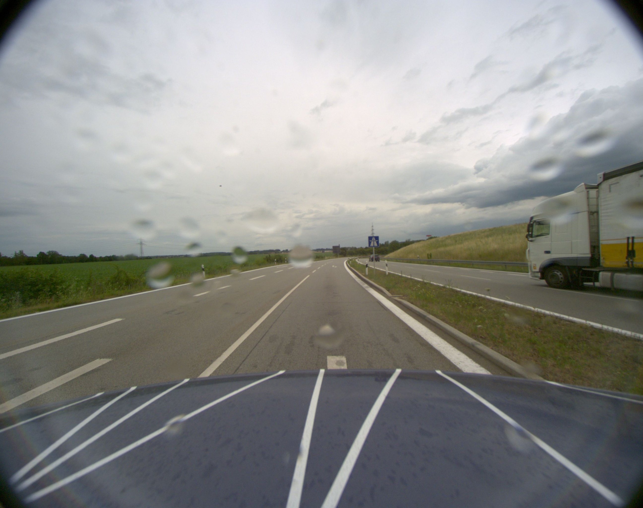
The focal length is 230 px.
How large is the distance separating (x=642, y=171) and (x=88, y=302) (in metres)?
19.3

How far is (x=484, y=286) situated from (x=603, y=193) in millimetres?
5021

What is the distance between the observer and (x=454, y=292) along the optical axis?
8.07m

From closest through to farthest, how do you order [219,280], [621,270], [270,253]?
1. [621,270]
2. [219,280]
3. [270,253]

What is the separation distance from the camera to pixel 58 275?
10.4 meters

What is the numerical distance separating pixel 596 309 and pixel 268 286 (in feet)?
39.0

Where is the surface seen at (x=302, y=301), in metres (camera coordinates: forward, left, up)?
(8.06, 0.74, -1.62)

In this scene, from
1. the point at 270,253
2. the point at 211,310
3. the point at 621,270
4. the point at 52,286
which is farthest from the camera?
the point at 270,253

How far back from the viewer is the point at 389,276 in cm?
1543

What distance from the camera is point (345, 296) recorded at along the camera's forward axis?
8856 mm

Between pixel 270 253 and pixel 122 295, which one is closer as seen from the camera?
pixel 122 295

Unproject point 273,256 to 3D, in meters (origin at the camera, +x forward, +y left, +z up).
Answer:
(45.28, 9.98, -0.08)

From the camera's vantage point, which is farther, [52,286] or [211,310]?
[52,286]

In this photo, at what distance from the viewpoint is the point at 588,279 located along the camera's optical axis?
8.00 m

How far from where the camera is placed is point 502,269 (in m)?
19.0

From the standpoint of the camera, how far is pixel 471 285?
437 inches

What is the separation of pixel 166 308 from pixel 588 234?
1456cm

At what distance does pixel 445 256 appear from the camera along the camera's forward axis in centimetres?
3656

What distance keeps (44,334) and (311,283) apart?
991 cm

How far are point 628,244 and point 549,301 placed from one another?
10.9ft

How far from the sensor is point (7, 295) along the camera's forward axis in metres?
9.29

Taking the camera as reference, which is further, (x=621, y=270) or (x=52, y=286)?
(x=52, y=286)

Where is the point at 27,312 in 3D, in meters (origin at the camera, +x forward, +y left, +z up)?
(7.90, 10.32, -1.95)
